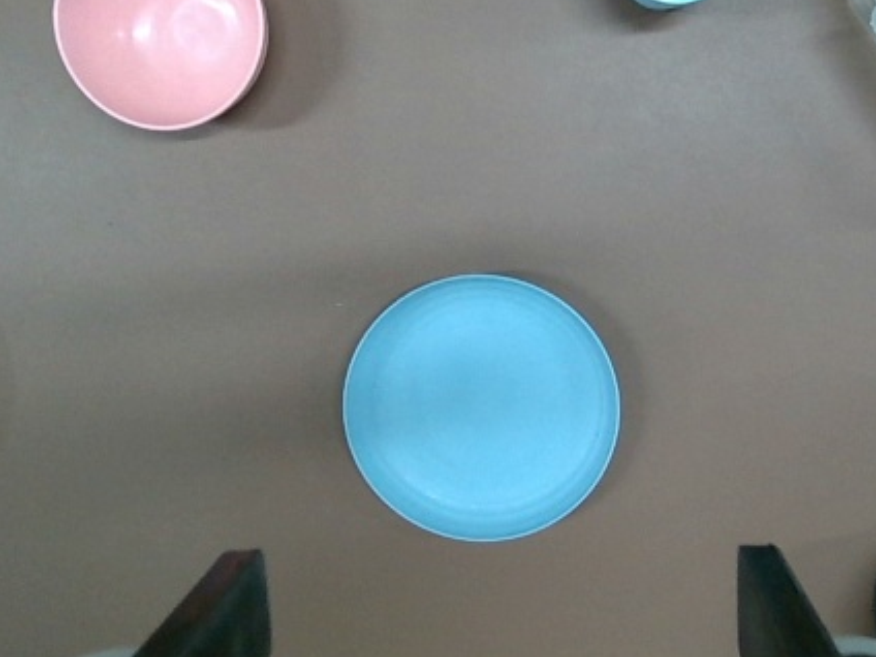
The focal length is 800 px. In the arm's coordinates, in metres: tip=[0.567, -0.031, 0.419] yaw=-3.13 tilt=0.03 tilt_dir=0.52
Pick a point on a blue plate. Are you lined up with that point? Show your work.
Blue plate: at (482, 410)
Going straight down, the gripper lands at: (555, 272)
Offset right in the image ≈ -0.056 m
Offset up in the image ≈ -0.101 m
Image right, in the arm's axes = (cos(yaw), sin(yaw)) = (cos(-3.13), sin(-3.13)) = (-1.000, -0.012)
Image up, in the arm's axes = (-sin(yaw), cos(yaw)) = (0.012, -1.000)
Move = offset right × image right + offset up × image up = -0.056 × (-1.000, -0.012) + (-0.101) × (0.012, -1.000) = (0.055, 0.102) m
Target = tip + move = (0.567, -0.031) + (0.055, 0.102) = (0.622, 0.071) m
Length of the move = √(0.055² + 0.102²) = 0.116 m
Lined up (within 0.02 m)? 0.116 ≥ 0.02, so no
